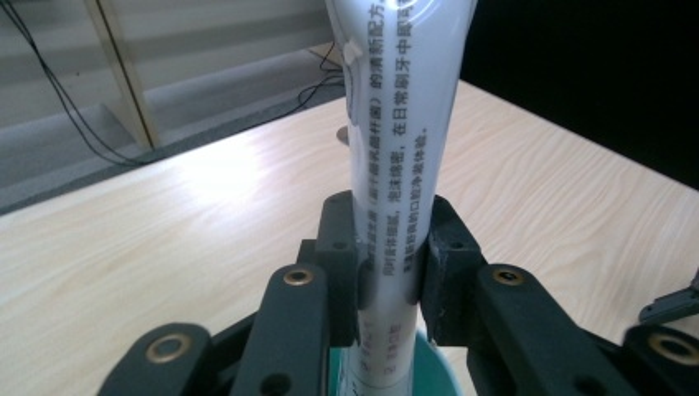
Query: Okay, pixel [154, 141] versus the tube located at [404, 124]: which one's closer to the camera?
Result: The tube located at [404, 124]
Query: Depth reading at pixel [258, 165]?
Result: 0.389m
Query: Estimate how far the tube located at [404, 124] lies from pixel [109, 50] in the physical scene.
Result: 1.406m
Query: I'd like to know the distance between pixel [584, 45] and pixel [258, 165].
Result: 0.670m
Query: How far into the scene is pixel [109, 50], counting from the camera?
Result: 1.139m
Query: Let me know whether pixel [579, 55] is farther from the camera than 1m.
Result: No
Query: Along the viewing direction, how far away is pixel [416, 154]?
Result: 0.069m
